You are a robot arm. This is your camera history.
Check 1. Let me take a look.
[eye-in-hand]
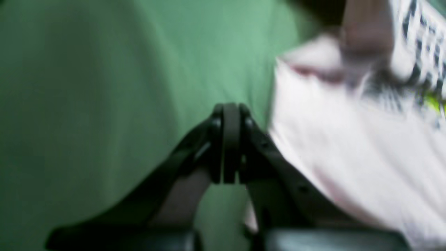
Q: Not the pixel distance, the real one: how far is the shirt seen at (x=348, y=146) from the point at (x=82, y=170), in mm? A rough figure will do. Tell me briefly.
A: Estimated: 281 millimeters.
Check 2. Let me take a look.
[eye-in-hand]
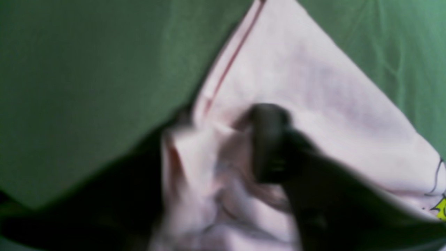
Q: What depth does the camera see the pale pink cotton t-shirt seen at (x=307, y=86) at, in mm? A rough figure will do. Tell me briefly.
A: 124 millimeters or so.
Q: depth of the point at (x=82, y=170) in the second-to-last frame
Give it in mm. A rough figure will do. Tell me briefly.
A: 170 millimeters.
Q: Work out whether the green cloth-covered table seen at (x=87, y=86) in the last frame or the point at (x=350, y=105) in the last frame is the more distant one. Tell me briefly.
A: The point at (x=350, y=105) in the last frame.
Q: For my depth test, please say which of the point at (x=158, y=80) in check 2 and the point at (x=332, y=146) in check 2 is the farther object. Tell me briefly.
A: Looks like the point at (x=332, y=146) in check 2.
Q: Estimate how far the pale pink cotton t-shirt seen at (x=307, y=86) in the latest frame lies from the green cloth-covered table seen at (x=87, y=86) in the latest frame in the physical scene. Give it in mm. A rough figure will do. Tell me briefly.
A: Roughly 133 millimeters in a straight line.
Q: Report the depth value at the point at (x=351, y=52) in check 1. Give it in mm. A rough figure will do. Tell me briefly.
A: Depth: 262 millimeters.
